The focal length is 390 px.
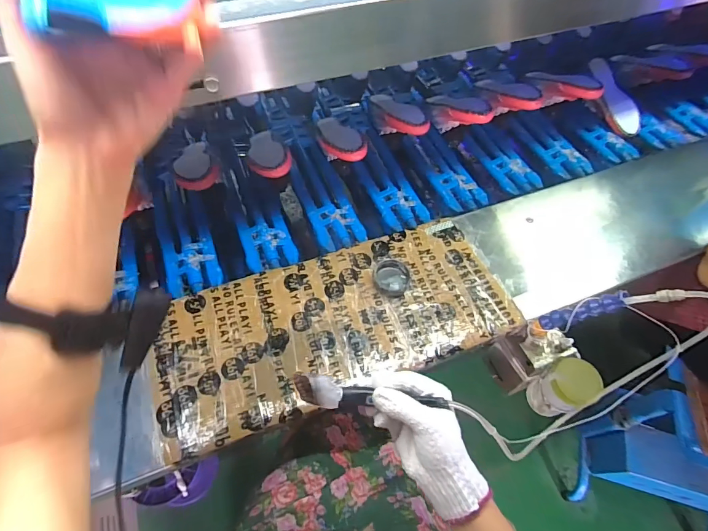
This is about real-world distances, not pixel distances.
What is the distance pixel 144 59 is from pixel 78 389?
251mm

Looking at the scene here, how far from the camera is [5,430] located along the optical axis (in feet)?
0.900

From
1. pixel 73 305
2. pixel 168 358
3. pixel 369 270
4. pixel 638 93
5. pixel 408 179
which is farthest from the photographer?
pixel 638 93

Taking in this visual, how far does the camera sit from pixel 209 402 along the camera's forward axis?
551mm

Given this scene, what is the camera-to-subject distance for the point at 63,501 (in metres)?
0.266

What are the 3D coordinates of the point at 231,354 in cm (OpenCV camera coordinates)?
(-18.5, 13.4, 58.6)

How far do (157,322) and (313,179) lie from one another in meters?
0.551

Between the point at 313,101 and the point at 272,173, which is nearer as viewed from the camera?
the point at 272,173

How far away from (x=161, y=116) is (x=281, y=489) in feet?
1.779

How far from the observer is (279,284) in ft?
2.127

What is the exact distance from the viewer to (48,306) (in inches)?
11.04

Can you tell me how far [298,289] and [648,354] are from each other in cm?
53.1

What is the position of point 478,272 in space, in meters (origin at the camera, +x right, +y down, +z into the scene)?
(0.217, 0.012, 0.678)

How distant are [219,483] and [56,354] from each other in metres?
0.999

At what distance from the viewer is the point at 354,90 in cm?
96.7

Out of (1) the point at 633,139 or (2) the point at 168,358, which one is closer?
(2) the point at 168,358

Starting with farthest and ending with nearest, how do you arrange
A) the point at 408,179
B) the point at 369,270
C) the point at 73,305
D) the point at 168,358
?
1. the point at 408,179
2. the point at 369,270
3. the point at 168,358
4. the point at 73,305

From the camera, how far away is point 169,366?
0.574 metres

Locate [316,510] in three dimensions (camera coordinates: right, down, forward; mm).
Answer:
(-56, 361, 573)

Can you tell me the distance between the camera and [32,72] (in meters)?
0.241

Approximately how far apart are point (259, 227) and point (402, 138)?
38.9cm

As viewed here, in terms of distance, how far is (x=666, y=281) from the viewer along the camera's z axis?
0.859 m

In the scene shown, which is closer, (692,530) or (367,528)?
(367,528)
